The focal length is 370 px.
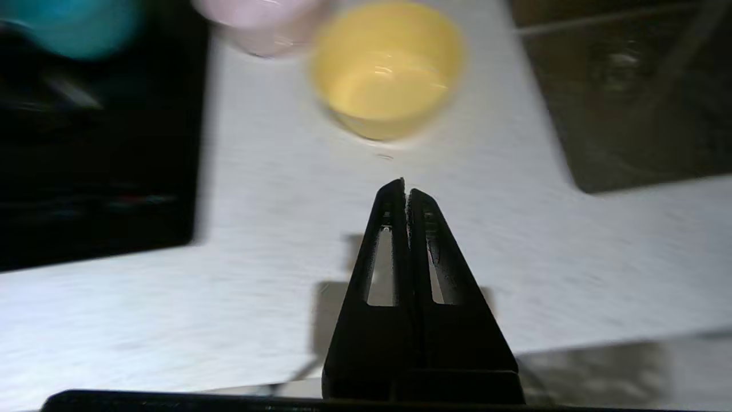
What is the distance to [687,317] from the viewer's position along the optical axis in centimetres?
23.2

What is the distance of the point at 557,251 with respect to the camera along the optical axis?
0.844 ft

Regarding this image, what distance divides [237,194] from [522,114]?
0.243m

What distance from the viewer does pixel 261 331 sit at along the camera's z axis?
261 mm

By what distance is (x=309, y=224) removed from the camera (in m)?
0.288

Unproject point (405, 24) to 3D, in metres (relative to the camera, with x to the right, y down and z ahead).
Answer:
(0.032, -0.158, 0.312)

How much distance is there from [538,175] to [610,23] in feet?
0.555

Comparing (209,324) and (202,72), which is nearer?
(209,324)

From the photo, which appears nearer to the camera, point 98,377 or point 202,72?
point 98,377

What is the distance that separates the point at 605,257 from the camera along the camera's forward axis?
0.252 meters

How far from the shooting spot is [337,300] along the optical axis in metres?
0.263

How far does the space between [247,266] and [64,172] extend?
0.656 feet

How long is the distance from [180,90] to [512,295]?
0.341 meters

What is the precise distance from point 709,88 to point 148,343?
46.7 cm

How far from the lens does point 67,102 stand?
0.361 meters

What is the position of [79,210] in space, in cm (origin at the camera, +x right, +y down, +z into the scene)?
(-24.2, -0.1, 30.9)

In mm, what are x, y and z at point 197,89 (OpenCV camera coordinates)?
(-162, -117, 350)

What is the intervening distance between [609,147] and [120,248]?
1.273 feet

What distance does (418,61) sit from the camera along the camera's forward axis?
0.326 meters

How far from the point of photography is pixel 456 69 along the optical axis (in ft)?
0.971
